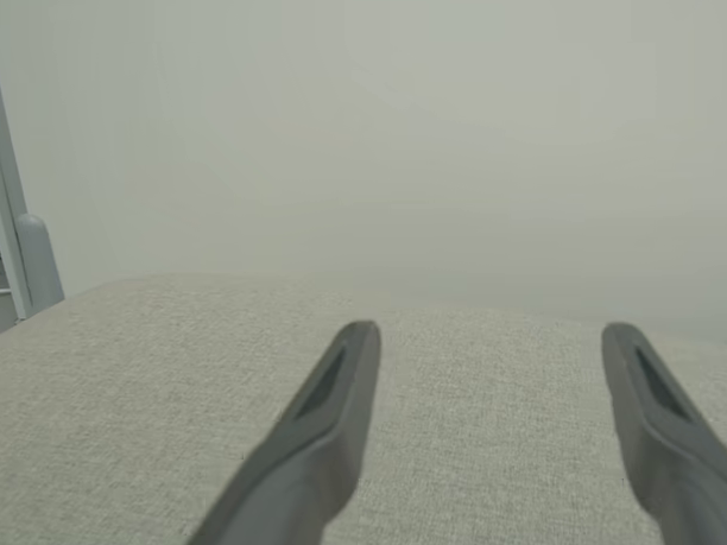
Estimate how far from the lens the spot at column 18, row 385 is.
Maybe 364 mm.
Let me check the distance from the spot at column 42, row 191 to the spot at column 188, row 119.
~274 mm
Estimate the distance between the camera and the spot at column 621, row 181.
Somewhere near 628 mm.
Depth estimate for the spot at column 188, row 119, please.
It's roughly 798 mm from the lens.
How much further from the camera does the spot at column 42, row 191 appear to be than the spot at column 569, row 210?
Roughly 268 mm farther from the camera.
